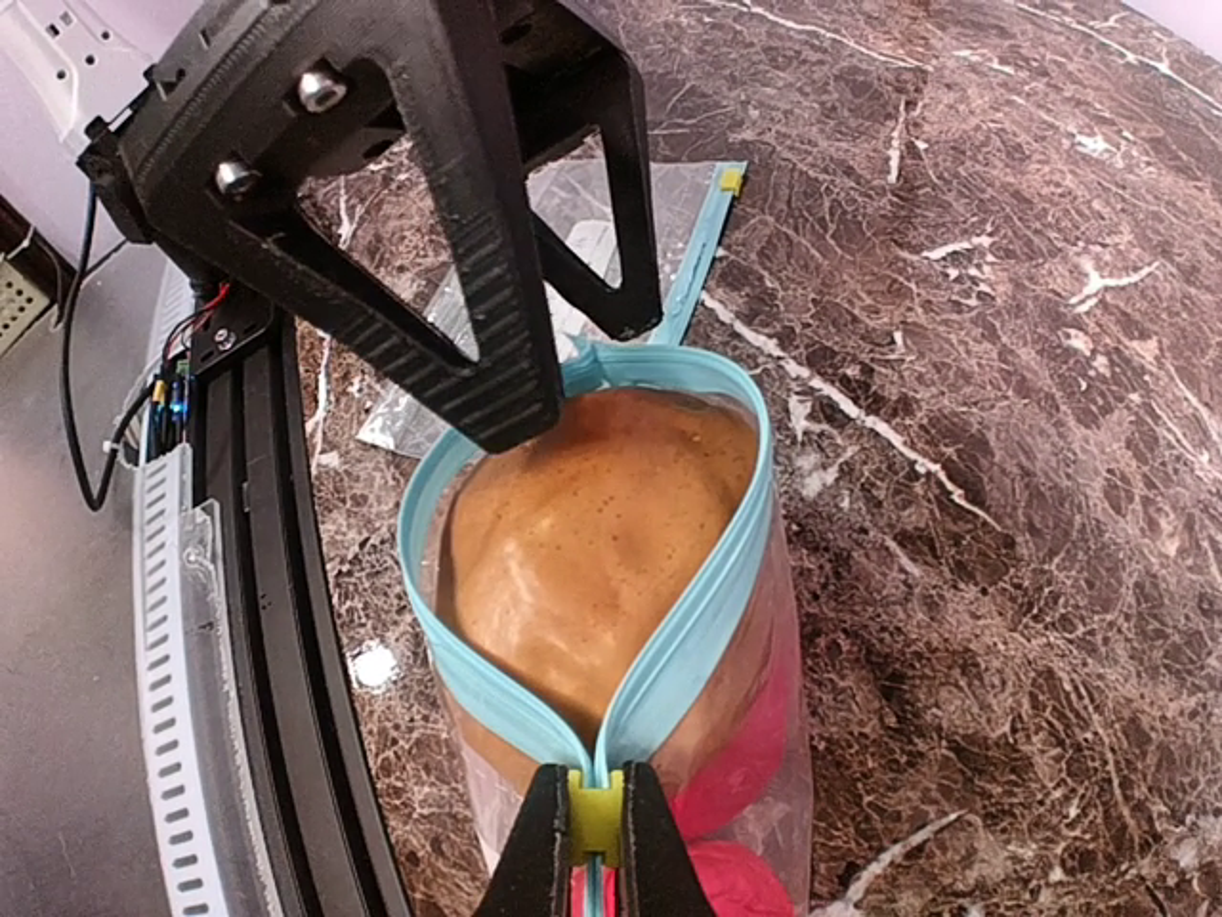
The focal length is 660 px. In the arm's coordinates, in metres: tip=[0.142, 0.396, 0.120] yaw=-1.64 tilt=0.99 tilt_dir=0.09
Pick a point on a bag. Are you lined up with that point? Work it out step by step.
Bag: at (722, 654)
Spot straight below the gripper: (595, 792)
Error right in the image ≈ 0.021 m
Error up in the image ≈ 0.021 m
Image right, in the arm's axes = (cos(yaw), sin(yaw)) = (cos(-1.64), sin(-1.64)) = (-0.069, -0.998)
Image up, in the arm's axes = (-sin(yaw), cos(yaw)) = (0.998, -0.069)
Move = error right · image right + error up · image up = 0.021 · (-0.069, -0.998) + 0.021 · (0.998, -0.069) = (0.020, -0.022) m
Goal = tip + move = (0.142, 0.396) + (0.020, -0.022) = (0.162, 0.374) m
Length of the move = √(0.020² + (-0.022)²) = 0.030 m
Lined up (within 0.02 m)? 0.030 ≥ 0.02, so no
